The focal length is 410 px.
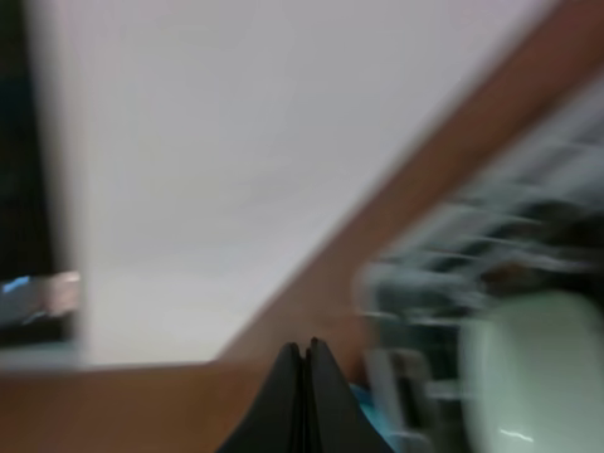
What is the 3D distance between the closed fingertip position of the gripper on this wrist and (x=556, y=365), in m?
0.170

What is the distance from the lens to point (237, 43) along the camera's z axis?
332 mm

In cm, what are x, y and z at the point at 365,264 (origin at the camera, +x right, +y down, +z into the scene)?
(8.4, 5.1, 54.3)

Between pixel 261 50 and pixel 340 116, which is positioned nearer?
pixel 261 50

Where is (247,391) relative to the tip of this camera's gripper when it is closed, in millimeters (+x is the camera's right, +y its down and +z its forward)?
(-125, 348, 845)

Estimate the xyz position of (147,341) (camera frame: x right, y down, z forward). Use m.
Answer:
(-0.382, 0.285, 1.004)

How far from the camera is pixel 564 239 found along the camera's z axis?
0.286 m

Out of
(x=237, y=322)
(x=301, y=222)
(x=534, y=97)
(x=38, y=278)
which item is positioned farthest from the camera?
(x=237, y=322)

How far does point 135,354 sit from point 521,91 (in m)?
1.083

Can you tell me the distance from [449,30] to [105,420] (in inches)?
46.96

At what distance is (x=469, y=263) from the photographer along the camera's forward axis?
0.355 m

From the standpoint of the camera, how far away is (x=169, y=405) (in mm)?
1150

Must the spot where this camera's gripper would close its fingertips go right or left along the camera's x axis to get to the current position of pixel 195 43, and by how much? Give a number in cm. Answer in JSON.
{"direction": "left", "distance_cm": 8.4}

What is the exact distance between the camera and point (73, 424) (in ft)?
3.426

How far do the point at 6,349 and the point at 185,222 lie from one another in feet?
2.923

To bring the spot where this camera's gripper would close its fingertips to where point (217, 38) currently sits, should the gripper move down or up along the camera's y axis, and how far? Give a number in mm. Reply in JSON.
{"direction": "up", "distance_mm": 186}

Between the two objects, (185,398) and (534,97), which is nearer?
(534,97)

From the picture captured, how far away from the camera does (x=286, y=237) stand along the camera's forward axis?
2.061 feet

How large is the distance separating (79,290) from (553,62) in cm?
74.4

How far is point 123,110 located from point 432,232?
0.964ft

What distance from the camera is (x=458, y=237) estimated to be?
1.035ft

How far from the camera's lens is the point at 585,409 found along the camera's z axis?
19.2cm

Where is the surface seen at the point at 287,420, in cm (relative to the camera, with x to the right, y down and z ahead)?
(-0.2, 2.9, 6.0)

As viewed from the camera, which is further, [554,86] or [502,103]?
[502,103]

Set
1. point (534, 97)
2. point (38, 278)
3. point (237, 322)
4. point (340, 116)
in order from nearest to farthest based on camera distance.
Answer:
1. point (534, 97)
2. point (340, 116)
3. point (38, 278)
4. point (237, 322)

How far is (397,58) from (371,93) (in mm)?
43

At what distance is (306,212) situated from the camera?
57.5 cm
